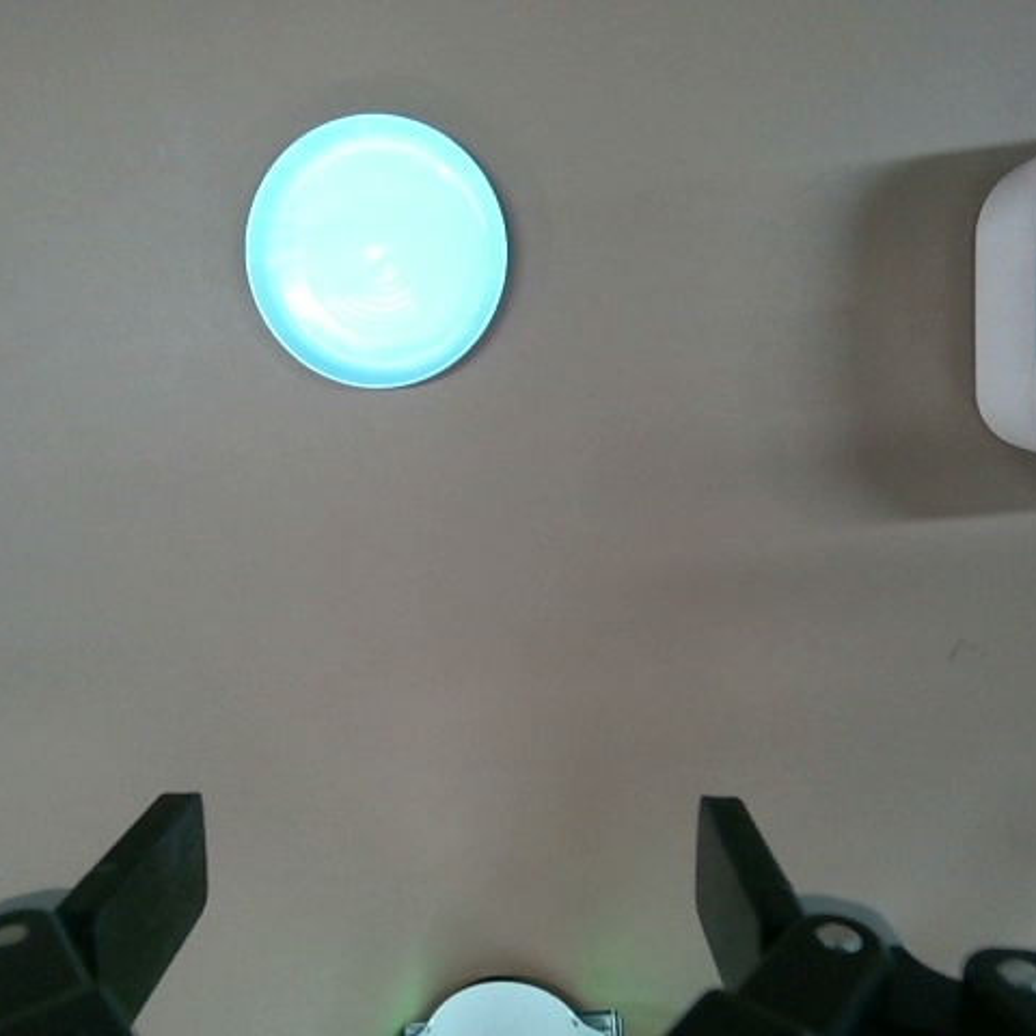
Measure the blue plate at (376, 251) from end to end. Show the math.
Actual span ≈ 18.5 cm
Endpoints: (376, 115), (376, 387)
Span in the image = 387 - 115 = 272 px
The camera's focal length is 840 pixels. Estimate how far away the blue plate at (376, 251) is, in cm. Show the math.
Depth = focal length · actual span / span in the image = 840 · 18.5 / 272 = 57.1 cm
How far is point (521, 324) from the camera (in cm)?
60.9
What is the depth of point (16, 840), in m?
0.708
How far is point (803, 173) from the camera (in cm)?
58.1
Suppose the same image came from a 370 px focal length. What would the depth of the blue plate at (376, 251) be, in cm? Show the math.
Depth = focal length · actual span / span in the image = 370 · 18.5 / 272 = 25.2 cm
